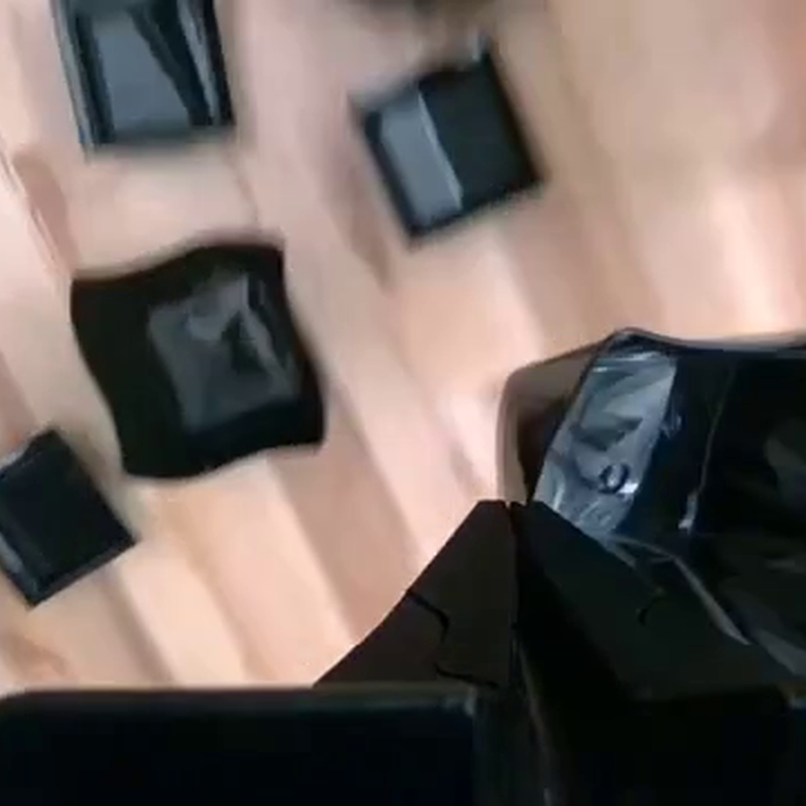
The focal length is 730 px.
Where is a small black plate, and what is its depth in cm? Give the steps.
Pixel: (139, 45)
Edge pixels: (67, 75), (223, 60)
Span in pixels = sqrt((223 - 67)^2 + (75 - 60)^2) = 157 px
Physical span: about 6.1 cm
Depth = focal length * physical span / span in pixels = 730 * 6.1 / 157 = 28.4 cm
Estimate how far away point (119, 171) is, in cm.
30.2
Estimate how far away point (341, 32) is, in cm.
29.3
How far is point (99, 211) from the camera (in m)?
0.305
